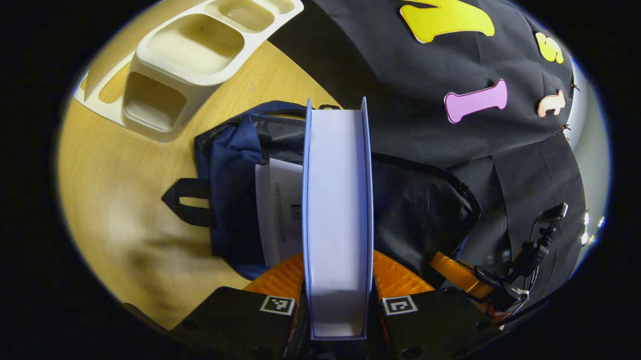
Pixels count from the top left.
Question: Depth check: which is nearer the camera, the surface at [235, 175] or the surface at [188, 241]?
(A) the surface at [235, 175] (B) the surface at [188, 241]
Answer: B

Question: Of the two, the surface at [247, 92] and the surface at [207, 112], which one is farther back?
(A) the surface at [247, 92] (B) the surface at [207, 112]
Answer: A

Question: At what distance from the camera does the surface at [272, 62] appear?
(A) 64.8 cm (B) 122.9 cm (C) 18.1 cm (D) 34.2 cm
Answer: D

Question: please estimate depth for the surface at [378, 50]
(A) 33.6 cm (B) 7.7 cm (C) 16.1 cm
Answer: A

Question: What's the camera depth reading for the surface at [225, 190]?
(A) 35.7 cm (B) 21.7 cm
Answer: B

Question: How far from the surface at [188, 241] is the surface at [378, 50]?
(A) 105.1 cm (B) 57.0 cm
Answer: B

